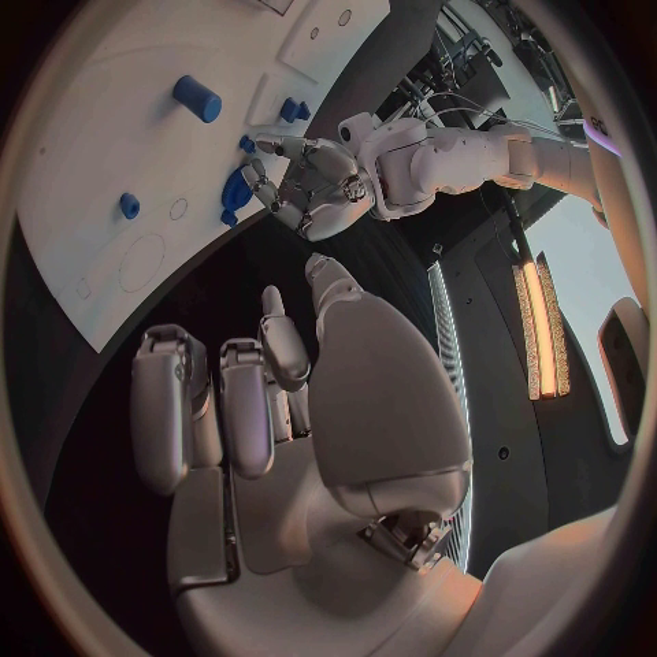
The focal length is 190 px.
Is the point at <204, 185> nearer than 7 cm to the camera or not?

No.

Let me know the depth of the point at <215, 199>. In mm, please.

200

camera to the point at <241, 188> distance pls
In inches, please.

8.5

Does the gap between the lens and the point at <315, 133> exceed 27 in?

No.

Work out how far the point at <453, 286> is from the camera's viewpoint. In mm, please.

2394

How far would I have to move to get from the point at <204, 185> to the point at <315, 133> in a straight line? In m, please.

0.272

